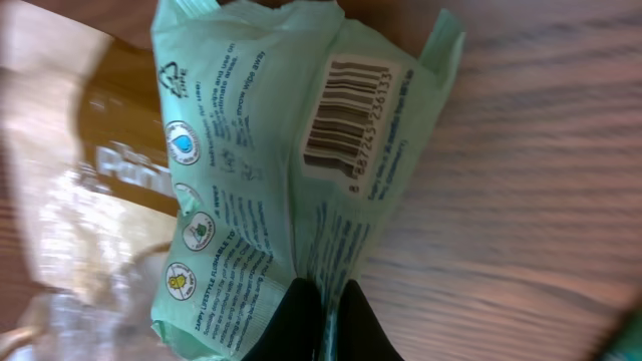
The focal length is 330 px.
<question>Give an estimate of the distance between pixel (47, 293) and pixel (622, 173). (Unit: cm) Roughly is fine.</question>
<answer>roughly 28 cm</answer>
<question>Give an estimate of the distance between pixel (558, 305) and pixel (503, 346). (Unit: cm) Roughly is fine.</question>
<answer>roughly 3 cm</answer>
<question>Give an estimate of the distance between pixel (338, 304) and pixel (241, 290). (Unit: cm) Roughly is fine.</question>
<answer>roughly 4 cm</answer>
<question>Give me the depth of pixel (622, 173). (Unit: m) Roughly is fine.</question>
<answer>roughly 0.10 m</answer>
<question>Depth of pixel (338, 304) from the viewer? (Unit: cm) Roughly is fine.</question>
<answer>roughly 8 cm</answer>
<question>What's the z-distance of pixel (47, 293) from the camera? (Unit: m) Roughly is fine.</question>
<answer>roughly 0.19 m</answer>
